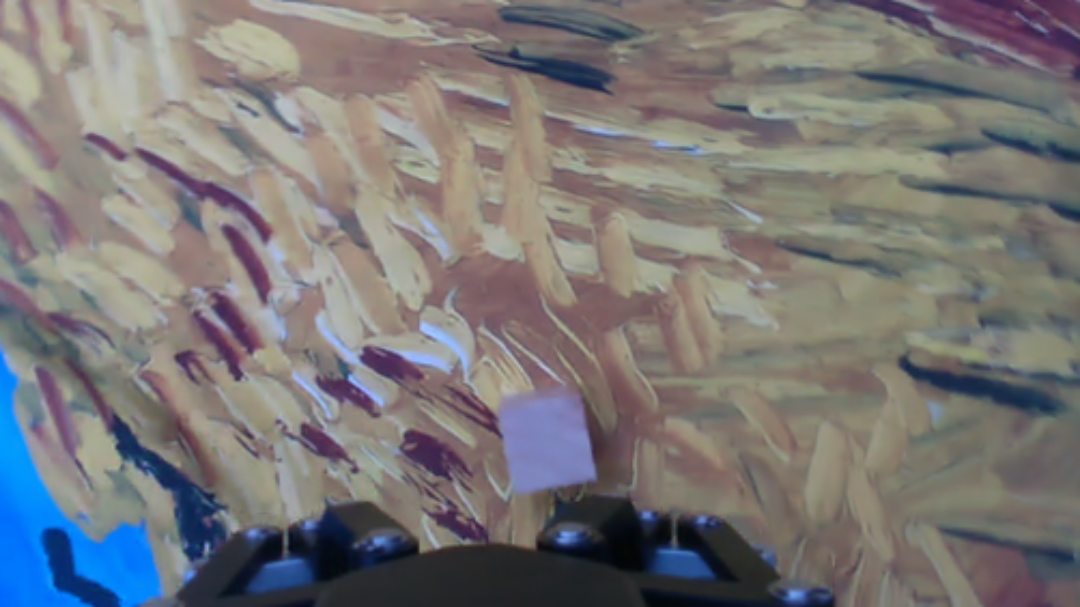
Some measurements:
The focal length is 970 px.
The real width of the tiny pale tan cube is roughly 3 cm.
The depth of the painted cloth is 37 cm.
